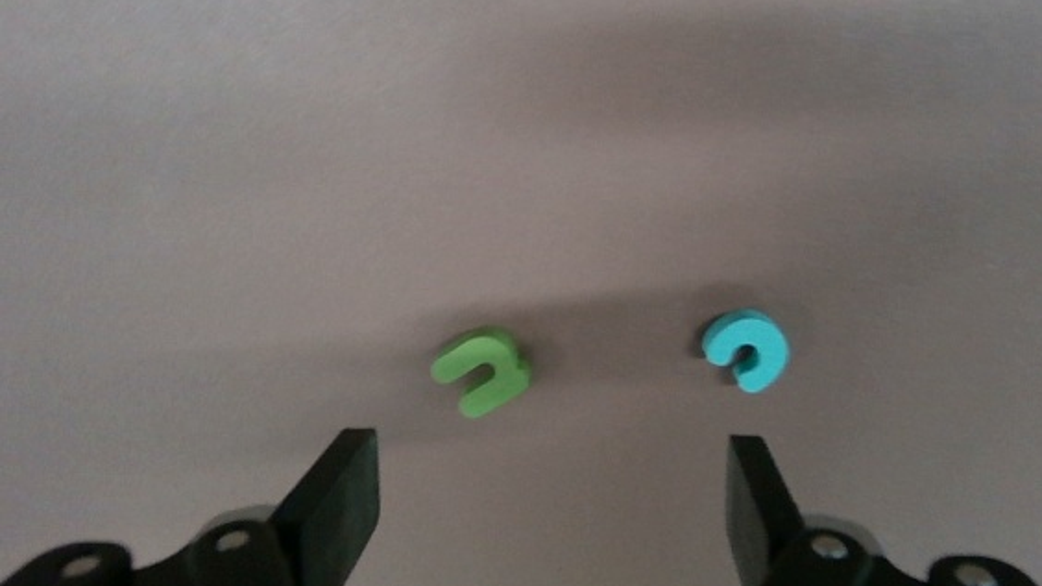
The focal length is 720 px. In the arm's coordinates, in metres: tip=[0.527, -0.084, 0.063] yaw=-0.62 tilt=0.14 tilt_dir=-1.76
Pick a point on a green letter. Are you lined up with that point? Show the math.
Green letter: pixel (508, 379)
Going straight down, the gripper lands at: (552, 357)
Offset right in the image ≈ -0.013 m
Offset up in the image ≈ -0.002 m
Image right, in the arm's axes = (cos(yaw), sin(yaw)) = (cos(-0.62), sin(-0.62)) = (0.814, -0.581)
Image up, in the arm's axes = (-sin(yaw), cos(yaw)) = (0.581, 0.814)
Move = offset right × image right + offset up × image up = -0.013 × (0.814, -0.581) + (-0.002) × (0.581, 0.814) = (-0.012, 0.006) m
Target = tip + move = (0.527, -0.084) + (-0.012, 0.006) = (0.515, -0.078) m
Length of the move = √((-0.012)² + 0.006²) = 0.013 m
Lined up (within 0.02 m)? 0.013 < 0.02, so yes
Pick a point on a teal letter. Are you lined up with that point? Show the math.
Teal letter: pixel (749, 354)
Going straight down, the gripper lands at: (552, 357)
Offset right in the image ≈ 0.064 m
Offset up in the image ≈ -0.001 m
Image right, in the arm's axes = (cos(yaw), sin(yaw)) = (cos(-0.62), sin(-0.62)) = (0.814, -0.581)
Image up, in the arm's axes = (-sin(yaw), cos(yaw)) = (0.581, 0.814)
Move = offset right × image right + offset up × image up = 0.064 × (0.814, -0.581) + (-0.001) × (0.581, 0.814) = (0.052, -0.038) m
Target = tip + move = (0.527, -0.084) + (0.052, -0.038) = (0.579, -0.122) m
Length of the move = √(0.052² + (-0.038)²) = 0.064 m
Lined up (within 0.02 m)? 0.064 ≥ 0.02, so no
